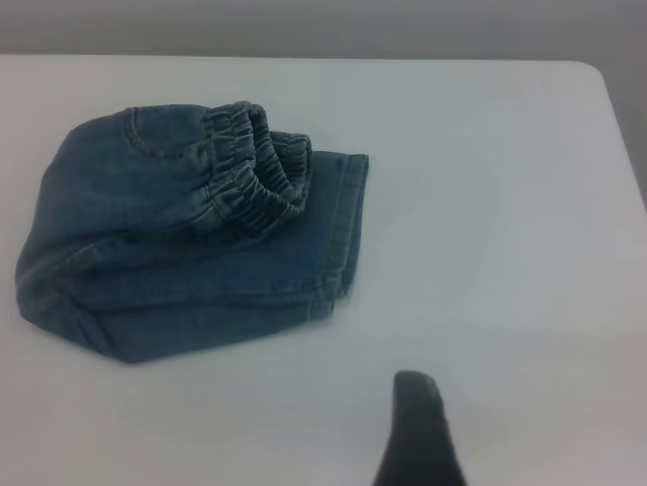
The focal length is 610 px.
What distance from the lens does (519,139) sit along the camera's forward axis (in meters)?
0.647

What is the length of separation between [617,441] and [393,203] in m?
0.275

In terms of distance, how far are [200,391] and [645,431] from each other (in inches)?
12.91

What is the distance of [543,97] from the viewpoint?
688 mm

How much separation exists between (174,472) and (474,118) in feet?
1.529

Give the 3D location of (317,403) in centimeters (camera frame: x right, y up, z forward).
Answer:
(-0.1, -11.6, 46.4)

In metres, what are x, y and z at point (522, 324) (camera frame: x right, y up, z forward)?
(0.167, -0.062, 0.507)

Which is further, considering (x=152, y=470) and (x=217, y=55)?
(x=217, y=55)

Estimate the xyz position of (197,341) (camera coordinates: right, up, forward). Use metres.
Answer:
(-0.096, -0.073, 0.487)

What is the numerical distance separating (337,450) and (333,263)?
158mm

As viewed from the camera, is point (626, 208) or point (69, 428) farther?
point (626, 208)

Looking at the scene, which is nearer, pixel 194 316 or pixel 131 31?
pixel 194 316

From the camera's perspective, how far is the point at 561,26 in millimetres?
753

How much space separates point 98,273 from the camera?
50.1cm

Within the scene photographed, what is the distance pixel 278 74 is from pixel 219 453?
45.8cm

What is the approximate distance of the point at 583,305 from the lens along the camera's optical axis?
0.518 metres

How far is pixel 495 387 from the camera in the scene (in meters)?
0.473

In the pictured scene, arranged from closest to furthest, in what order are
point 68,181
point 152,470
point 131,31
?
point 152,470 → point 68,181 → point 131,31

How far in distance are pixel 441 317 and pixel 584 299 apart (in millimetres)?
123

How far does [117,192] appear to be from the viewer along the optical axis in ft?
1.766

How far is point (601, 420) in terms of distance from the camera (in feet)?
1.497

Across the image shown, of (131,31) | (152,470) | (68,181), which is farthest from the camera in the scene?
(131,31)

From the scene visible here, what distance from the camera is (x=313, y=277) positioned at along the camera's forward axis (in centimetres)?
51.9
